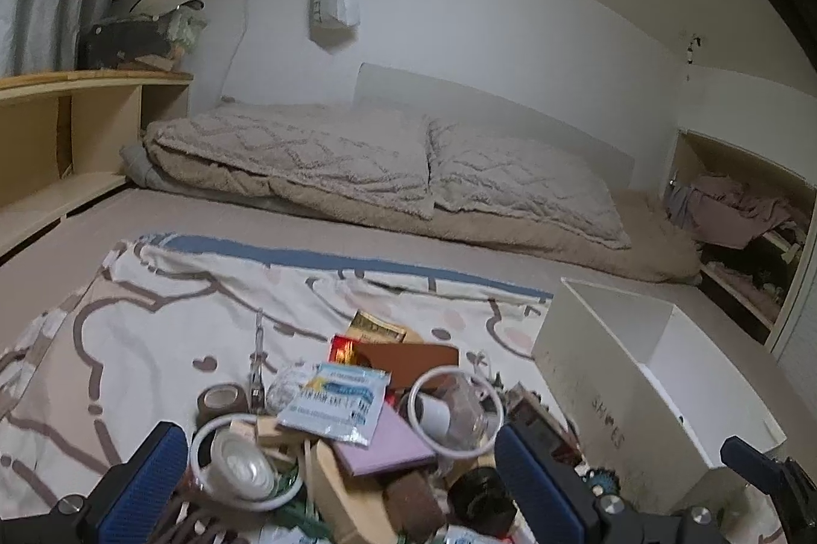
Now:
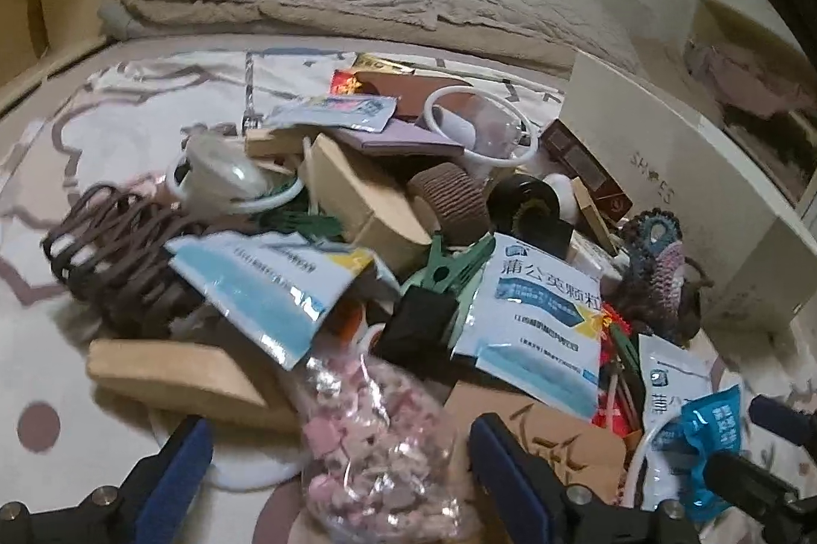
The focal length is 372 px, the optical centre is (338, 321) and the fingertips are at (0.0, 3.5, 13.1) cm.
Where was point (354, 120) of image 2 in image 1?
[348, 429]
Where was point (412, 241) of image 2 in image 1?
out of view
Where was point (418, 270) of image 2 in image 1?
out of view
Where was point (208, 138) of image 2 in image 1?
[227, 436]
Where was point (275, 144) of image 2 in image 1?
[281, 438]
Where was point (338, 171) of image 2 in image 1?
[331, 487]
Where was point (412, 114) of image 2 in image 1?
[398, 387]
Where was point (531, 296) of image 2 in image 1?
out of view
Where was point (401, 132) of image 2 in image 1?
[386, 444]
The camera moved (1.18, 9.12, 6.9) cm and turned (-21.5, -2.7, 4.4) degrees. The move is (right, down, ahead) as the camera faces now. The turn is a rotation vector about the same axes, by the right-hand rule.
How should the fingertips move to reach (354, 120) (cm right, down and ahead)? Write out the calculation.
In image 1: (348, 429)
Lens distortion: too large to triangulate
Depth by eye ~ 18.8 cm
Right of the camera ~ 0.9 cm
Down from the camera ~ -11.4 cm
From the fingertips = (right, down, depth) - fingertips = (0.9, -11.4, 18.8) - (0.0, 3.5, 13.1) = (0.9, -14.9, 5.7) cm
Between the fingers? no
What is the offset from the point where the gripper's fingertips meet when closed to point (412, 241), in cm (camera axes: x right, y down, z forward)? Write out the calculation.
In image 1: out of view, so can't triangulate
Depth by eye ~ 16.3 cm
Right of the camera = (x - centre x) * depth / focal length = (412 - 338) * 16.3 / 372 = 3.2 cm
Down from the camera = (y - centre y) * depth / focal length = (241 - 321) * 16.3 / 372 = -3.5 cm
From the fingertips = (right, down, depth) - fingertips = (3.2, -3.5, 16.3) - (0.0, 3.5, 13.1) = (3.2, -7.0, 3.2) cm
Between the fingers? no
